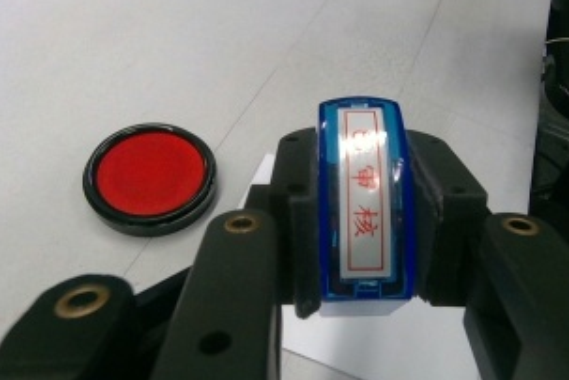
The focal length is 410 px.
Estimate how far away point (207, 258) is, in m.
0.070
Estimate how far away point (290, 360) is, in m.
0.194
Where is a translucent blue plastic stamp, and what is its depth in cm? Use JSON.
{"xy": [365, 162], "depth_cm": 10.1}
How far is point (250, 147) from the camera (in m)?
0.259
